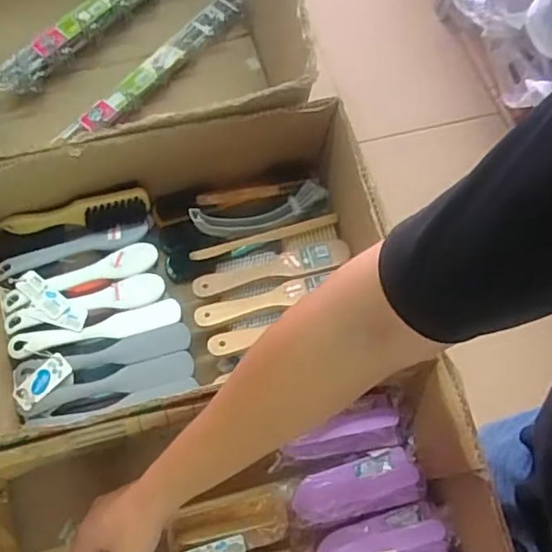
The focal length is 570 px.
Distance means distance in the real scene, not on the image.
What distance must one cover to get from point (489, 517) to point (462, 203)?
14.43 inches

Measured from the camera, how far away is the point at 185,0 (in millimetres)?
907

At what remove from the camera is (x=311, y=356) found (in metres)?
0.417

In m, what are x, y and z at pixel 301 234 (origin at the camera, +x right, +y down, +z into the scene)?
(0.028, -0.048, 0.727)

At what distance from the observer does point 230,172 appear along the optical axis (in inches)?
29.20

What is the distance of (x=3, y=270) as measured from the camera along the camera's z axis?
65.1 centimetres

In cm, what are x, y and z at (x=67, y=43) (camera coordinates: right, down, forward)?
(-28.5, -30.9, 77.7)

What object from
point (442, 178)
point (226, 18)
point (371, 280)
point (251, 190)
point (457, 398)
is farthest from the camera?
point (442, 178)

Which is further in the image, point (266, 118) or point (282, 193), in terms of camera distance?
point (282, 193)

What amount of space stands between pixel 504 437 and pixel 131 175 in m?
0.531

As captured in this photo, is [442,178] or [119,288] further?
[442,178]

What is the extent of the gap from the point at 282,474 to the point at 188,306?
235mm

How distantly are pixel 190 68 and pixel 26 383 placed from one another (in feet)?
1.636

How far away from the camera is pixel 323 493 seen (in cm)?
59.7

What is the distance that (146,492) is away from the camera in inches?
18.95

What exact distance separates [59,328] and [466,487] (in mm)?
469

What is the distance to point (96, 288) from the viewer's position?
2.180 ft

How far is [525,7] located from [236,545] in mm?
1471

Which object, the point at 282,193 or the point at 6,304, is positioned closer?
the point at 6,304

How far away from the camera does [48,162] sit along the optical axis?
612 millimetres

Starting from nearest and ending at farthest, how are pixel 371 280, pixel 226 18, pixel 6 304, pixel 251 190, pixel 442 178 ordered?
1. pixel 371 280
2. pixel 6 304
3. pixel 251 190
4. pixel 226 18
5. pixel 442 178

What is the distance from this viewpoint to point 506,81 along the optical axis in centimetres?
175.4

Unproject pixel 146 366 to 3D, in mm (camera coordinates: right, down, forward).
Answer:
(-150, 105, 634)
